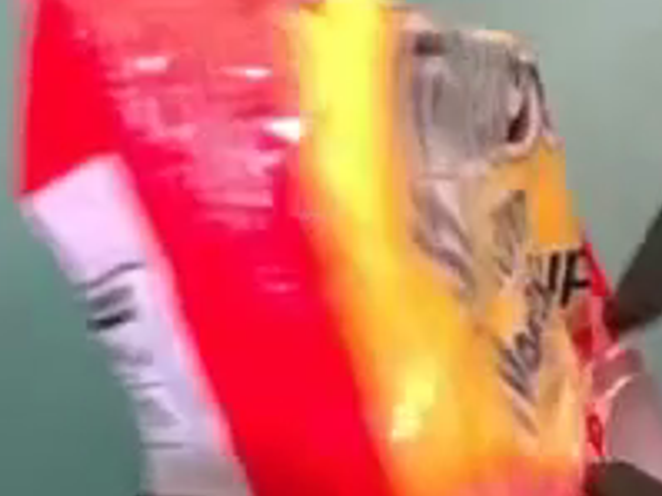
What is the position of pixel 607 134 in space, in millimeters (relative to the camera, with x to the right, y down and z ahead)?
(61, -25, 243)

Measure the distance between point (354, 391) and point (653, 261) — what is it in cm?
8.1

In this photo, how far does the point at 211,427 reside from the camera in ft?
0.234

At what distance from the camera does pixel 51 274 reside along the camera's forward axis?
12.4 cm

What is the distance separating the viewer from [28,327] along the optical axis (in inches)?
4.73

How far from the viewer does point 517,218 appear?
0.090 metres

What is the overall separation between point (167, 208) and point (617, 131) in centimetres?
19.3

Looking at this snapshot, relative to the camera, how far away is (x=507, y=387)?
3.23 inches

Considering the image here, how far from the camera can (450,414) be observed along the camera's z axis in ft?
0.242

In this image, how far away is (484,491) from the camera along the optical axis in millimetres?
76

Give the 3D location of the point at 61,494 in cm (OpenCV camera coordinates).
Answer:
(-3.0, 2.7, 11.7)

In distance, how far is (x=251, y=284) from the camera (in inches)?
2.73

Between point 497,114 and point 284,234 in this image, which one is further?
point 497,114

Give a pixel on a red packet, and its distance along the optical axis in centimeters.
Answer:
(350, 444), 7.0 centimeters

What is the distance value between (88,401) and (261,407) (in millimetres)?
58

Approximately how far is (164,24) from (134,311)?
19 millimetres
